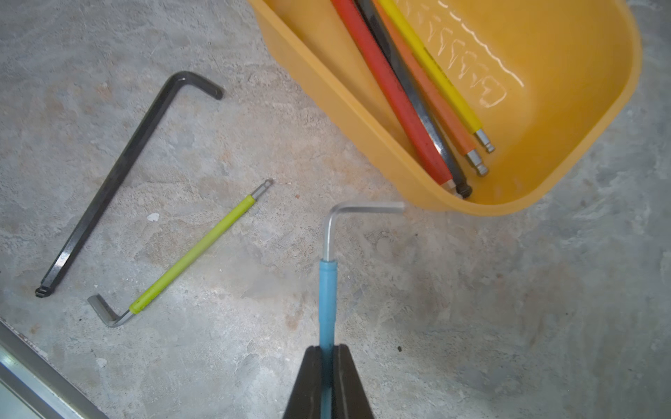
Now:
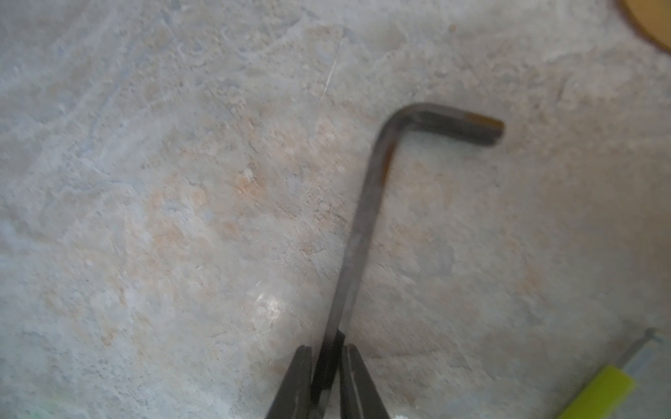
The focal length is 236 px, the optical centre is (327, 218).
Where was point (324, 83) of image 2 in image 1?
[153, 52]
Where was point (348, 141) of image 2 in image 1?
[158, 79]
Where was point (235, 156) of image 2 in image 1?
[103, 75]
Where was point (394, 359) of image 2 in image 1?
[158, 181]
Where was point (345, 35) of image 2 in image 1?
[166, 35]
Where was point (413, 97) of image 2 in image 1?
[190, 67]
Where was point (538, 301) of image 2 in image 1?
[227, 161]
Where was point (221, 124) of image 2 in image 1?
[100, 60]
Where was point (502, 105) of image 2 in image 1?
[225, 77]
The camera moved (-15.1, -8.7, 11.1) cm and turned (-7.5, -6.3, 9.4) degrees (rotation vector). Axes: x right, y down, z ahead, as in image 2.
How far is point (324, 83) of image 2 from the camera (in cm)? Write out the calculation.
Same point in image 1: (153, 52)
Lens distortion: small, but non-square pixels can throw off triangulation
Estimated depth ≈ 9.4 cm
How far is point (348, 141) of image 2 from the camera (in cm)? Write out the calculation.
Same point in image 1: (158, 79)
Lens distortion: small, but non-square pixels can throw off triangulation
Estimated depth ≈ 9.3 cm
